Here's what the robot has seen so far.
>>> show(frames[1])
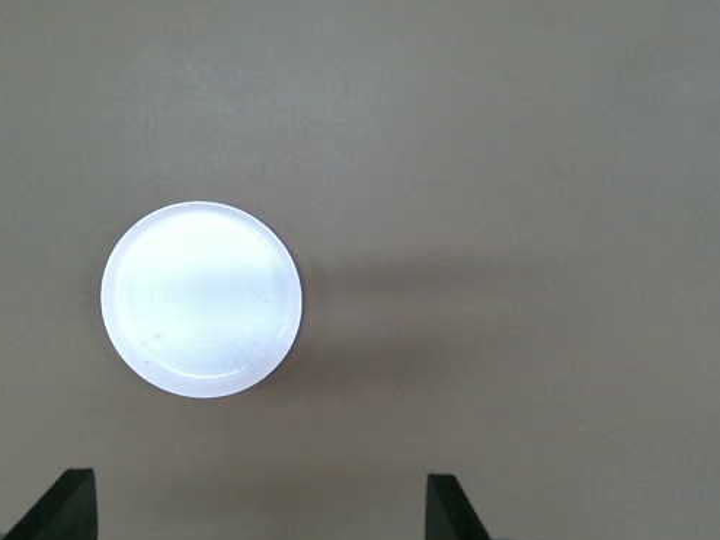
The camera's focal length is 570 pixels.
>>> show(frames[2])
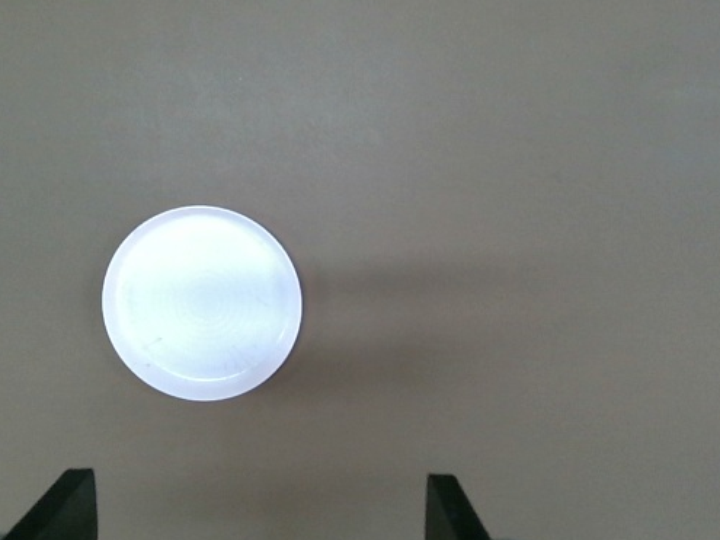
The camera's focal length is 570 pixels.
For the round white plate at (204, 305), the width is 0.187 metres.
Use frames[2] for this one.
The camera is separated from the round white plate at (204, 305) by 0.536 metres.
